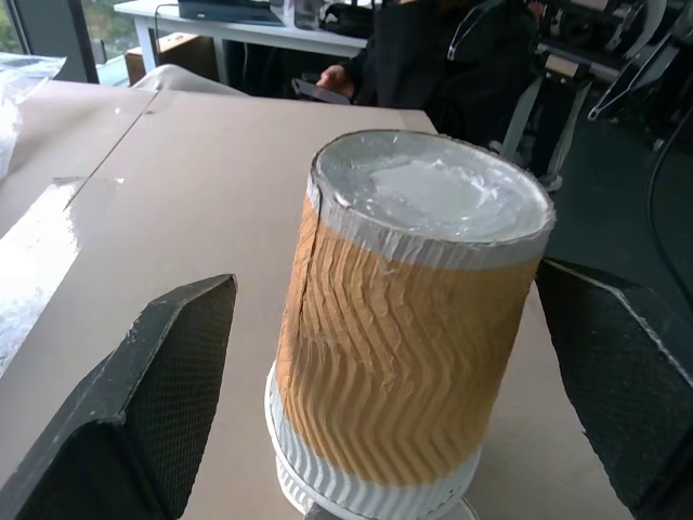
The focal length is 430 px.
**Quick one: depth of the top cup at column 416, row 325? No need to be exact.**
8 cm.

**What's the distance to pixel column 633, row 492 from the camera position? No need to be exact.**
6 cm.

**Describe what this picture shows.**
A stack of upside-down ribbed paper cups, brown and white, stands between two black gripper jaws over a light-coloured table, with a person in dark clothing and a desk in the background.

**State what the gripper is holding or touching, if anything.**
The jaws are open on either side of a stack of upside-down paper cups and do not appear to be gripping it.

**How far are the top cup at column 416, row 325 and pixel column 144, row 24 from each other? No need to be exact.**
146 cm.

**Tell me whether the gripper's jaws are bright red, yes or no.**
No, they are black.

